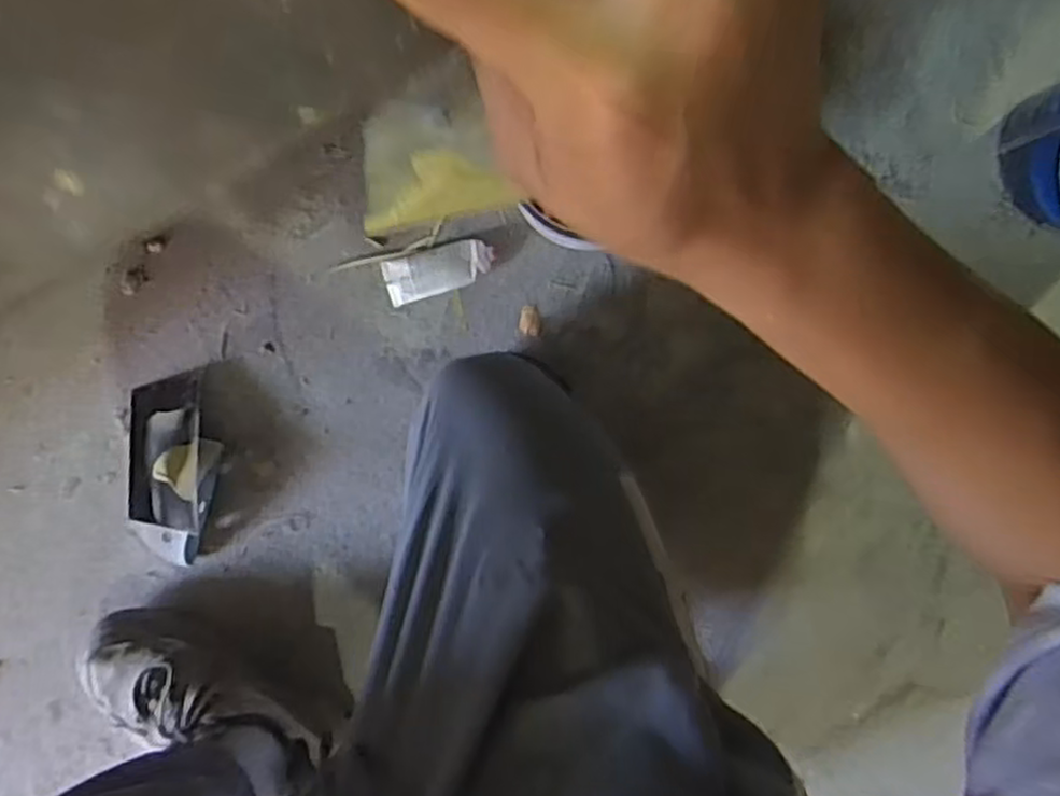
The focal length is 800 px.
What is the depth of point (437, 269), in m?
0.774
